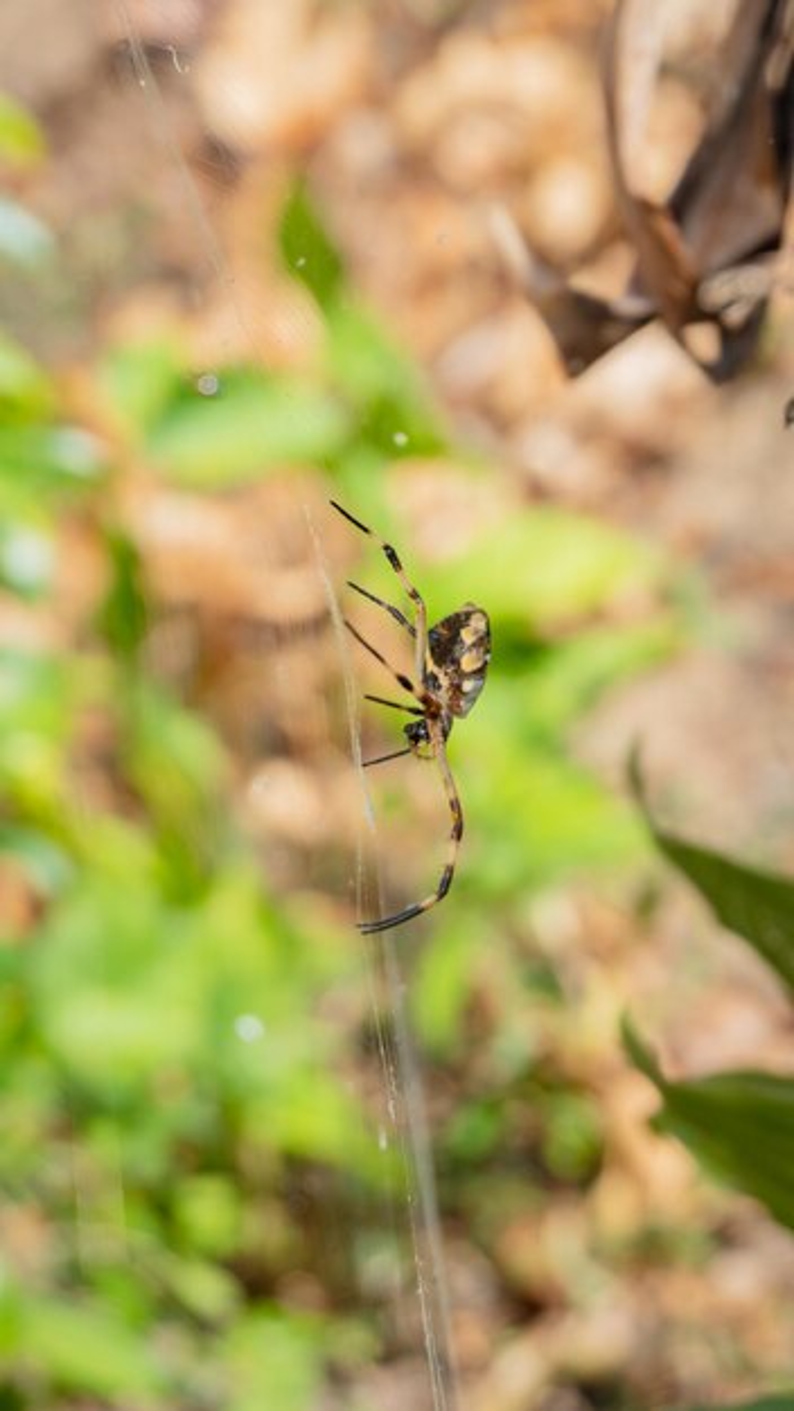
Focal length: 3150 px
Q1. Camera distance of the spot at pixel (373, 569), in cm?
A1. 37.7cm

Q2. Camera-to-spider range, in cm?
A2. 34.9cm

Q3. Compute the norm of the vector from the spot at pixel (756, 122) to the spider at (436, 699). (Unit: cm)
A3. 9.4cm

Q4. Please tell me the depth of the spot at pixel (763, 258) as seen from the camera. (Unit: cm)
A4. 39.6cm

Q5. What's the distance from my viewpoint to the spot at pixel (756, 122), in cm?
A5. 39.3cm

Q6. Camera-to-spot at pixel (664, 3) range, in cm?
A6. 39.9cm

